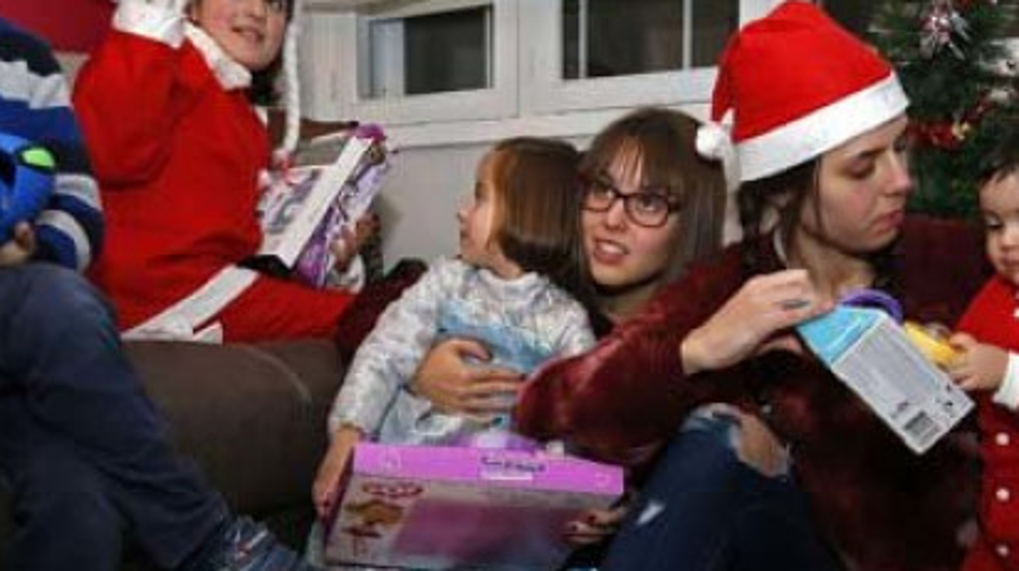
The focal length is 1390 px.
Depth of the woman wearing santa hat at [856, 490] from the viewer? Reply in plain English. That's 1.55 meters.
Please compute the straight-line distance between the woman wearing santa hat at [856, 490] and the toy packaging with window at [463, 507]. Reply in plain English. Straight line: 0.44 meters.
